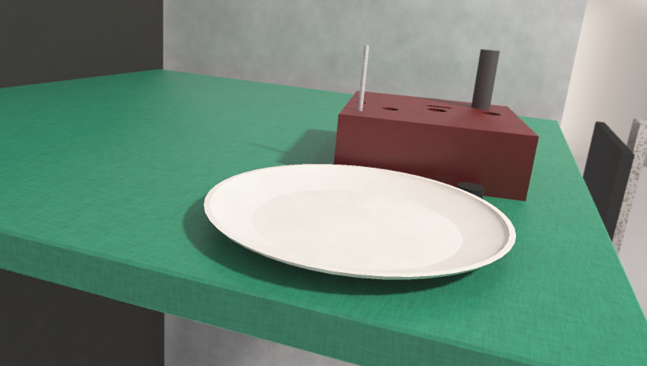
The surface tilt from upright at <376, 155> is 0°.
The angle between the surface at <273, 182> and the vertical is 69°.
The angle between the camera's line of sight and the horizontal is 17°.
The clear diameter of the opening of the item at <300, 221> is 218 mm.
